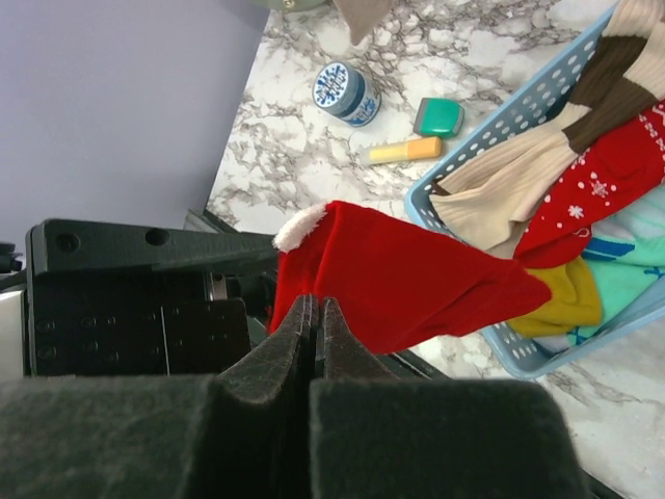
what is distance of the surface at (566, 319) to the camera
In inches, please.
14.3
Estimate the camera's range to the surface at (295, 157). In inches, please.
25.9
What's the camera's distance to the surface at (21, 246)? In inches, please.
26.2
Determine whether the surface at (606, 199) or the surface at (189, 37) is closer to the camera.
surface at (606, 199)
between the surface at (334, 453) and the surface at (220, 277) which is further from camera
surface at (220, 277)
